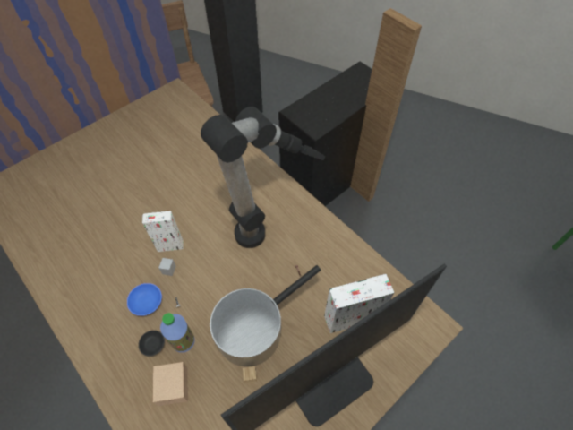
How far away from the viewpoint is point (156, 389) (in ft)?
3.85

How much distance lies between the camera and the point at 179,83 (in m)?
1.94

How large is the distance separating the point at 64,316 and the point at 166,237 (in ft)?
1.28

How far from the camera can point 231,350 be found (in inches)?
50.64

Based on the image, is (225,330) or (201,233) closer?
(225,330)

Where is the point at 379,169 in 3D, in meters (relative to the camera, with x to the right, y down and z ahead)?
(0.523, -0.255, 2.438)

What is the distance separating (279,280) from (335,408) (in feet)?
1.38

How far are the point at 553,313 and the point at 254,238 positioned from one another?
178.4 centimetres

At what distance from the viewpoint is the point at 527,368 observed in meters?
2.13

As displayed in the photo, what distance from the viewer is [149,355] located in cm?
126.6

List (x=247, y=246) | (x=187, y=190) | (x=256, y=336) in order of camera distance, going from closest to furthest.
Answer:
(x=256, y=336) → (x=247, y=246) → (x=187, y=190)

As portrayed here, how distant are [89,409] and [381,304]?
159.5cm

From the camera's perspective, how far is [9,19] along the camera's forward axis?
1.36 meters

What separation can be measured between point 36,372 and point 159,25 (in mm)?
1744

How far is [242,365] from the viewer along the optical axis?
1.25 meters

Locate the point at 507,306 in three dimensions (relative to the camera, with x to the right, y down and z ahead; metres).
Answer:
(1.178, 0.490, 2.305)

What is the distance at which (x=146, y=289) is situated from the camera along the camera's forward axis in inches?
54.64

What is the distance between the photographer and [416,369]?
4.128 feet

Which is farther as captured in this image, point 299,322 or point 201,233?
point 201,233

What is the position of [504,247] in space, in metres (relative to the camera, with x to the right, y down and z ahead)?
(1.262, 0.189, 2.501)

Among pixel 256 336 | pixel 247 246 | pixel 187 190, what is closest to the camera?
pixel 256 336

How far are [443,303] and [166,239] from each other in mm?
1582

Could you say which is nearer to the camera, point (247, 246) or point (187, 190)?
point (247, 246)
